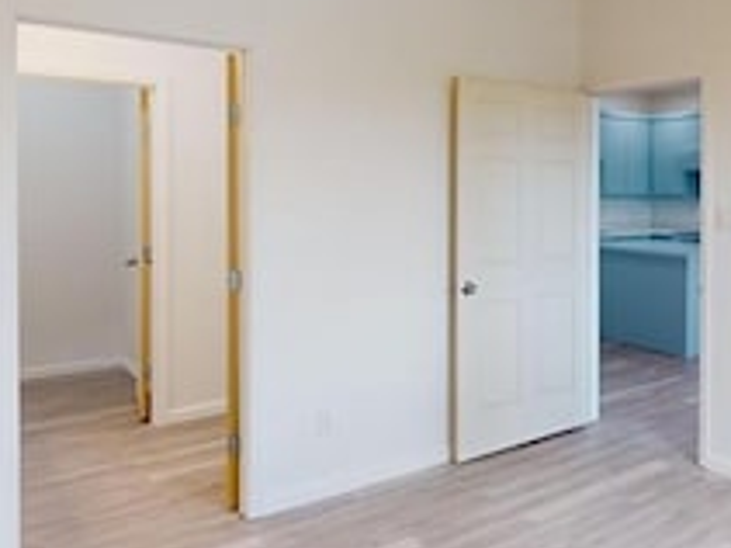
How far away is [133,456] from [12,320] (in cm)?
169

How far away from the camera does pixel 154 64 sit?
5.06 meters

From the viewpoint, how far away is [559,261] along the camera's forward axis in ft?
14.2

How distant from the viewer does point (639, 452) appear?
3955 mm

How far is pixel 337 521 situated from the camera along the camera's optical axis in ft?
11.7

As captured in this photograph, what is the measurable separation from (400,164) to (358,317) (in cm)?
75

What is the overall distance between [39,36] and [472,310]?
2.75m

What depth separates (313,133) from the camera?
371 cm

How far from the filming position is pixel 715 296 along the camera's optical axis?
3470mm

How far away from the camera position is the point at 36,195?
22.4 ft

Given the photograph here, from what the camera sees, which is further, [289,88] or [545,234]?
[545,234]

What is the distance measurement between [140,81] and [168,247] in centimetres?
97

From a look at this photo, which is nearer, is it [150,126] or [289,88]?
[289,88]

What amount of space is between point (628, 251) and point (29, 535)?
439 cm

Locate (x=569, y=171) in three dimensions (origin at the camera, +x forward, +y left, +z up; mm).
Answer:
(4292, -1176, 576)

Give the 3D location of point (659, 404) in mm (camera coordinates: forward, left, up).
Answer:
(4747, -1883, -845)

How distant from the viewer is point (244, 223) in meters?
3.62

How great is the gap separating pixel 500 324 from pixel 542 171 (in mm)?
861

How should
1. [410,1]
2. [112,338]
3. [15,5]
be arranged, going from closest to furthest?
[15,5], [410,1], [112,338]

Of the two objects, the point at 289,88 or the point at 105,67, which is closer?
the point at 289,88

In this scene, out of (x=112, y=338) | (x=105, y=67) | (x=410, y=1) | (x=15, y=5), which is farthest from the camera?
(x=112, y=338)

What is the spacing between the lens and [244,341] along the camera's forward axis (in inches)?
145

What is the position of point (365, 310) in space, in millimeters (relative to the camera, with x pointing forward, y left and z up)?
(3897, -70, -160)
